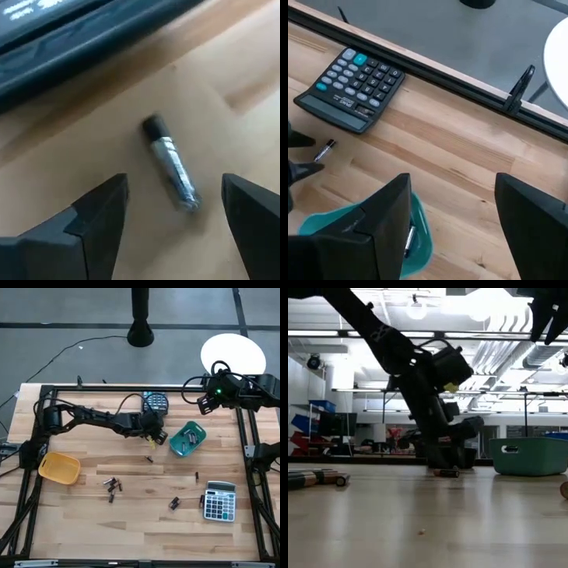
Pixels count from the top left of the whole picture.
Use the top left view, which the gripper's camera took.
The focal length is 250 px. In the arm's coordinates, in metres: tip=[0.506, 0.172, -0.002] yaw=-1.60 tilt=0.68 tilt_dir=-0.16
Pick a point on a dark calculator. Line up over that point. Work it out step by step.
Dark calculator: pixel (21, 47)
Spot straight below the gripper: (178, 186)
Error right in the image ≈ -0.060 m
Error up in the image ≈ 0.042 m
Image right, in the arm's axes = (cos(yaw), sin(yaw)) = (cos(-1.60), sin(-1.60)) = (-0.029, -1.000)
Image up, in the arm's axes = (-sin(yaw), cos(yaw)) = (1.000, -0.029)
Move = error right * image right + error up * image up = -0.060 * (-0.029, -1.000) + 0.042 * (1.000, -0.029) = (0.044, 0.059) m
New position = tip + move = (0.506, 0.172) + (0.044, 0.059) = (0.550, 0.231) m
Length of the move = sqrt(0.044^2 + 0.059^2) = 0.074 m
Lined up to begin with (within 0.02 m)? 0.074 >= 0.02, so no
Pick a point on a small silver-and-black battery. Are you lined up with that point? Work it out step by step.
Small silver-and-black battery: pixel (170, 162)
Spot straight below the gripper: (178, 186)
Error right in the image ≈ -0.003 m
Error up in the image ≈ 0.010 m
Image right, in the arm's axes = (cos(yaw), sin(yaw)) = (cos(-1.60), sin(-1.60)) = (-0.029, -1.000)
Image up, in the arm's axes = (-sin(yaw), cos(yaw)) = (1.000, -0.029)
Move = error right * image right + error up * image up = -0.003 * (-0.029, -1.000) + 0.010 * (1.000, -0.029) = (0.010, 0.003) m
New position = tip + move = (0.506, 0.172) + (0.010, 0.003) = (0.516, 0.175) m
Length of the move = sqrt(0.010^2 + 0.003^2) = 0.010 m
Lined up (within 0.02 m)? 0.010 < 0.02, so yes
